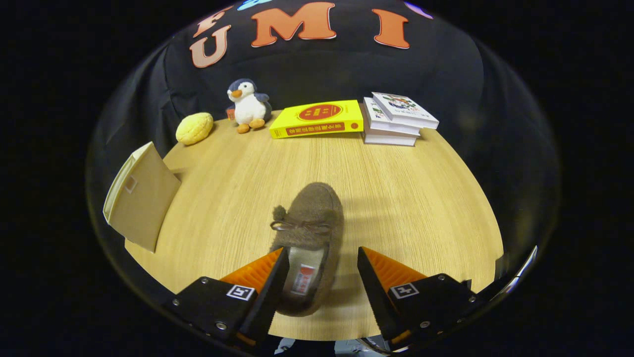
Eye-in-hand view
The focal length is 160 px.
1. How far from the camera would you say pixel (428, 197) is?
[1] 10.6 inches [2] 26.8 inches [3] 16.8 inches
[1]
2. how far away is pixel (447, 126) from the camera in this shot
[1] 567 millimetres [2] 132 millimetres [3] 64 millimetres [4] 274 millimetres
[1]
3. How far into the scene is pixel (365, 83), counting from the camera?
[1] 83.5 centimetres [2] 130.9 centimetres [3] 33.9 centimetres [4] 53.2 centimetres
[4]
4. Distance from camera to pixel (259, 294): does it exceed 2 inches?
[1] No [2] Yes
[2]
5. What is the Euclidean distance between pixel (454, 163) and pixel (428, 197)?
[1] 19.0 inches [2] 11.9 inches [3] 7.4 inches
[3]
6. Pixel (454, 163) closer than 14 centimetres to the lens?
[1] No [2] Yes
[1]
